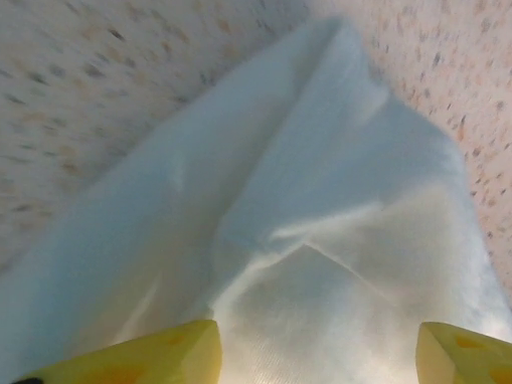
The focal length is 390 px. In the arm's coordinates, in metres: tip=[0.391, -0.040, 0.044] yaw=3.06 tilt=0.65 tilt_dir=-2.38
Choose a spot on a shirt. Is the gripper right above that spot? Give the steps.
Shirt: pixel (323, 249)
Going straight down, the gripper lands at: (294, 324)
Gap right in the picture: about 0.008 m
Gap up in the picture: about 0.020 m
Picture right, in the arm's axes = (cos(yaw), sin(yaw)) = (cos(3.06), sin(3.06)) = (-0.997, 0.082)
Picture up, in the arm's axes = (-sin(yaw), cos(yaw)) = (-0.082, -0.997)
Move = gap right * picture right + gap up * picture up = 0.008 * (-0.997, 0.082) + 0.020 * (-0.082, -0.997) = (-0.010, -0.019) m
Target = tip + move = (0.391, -0.040) + (-0.010, -0.019) = (0.381, -0.059) m
Distance to move = sqrt((-0.010)^2 + (-0.019)^2) = 0.021 m
Lined up (within 0.02 m)? 0.021 >= 0.02, so no
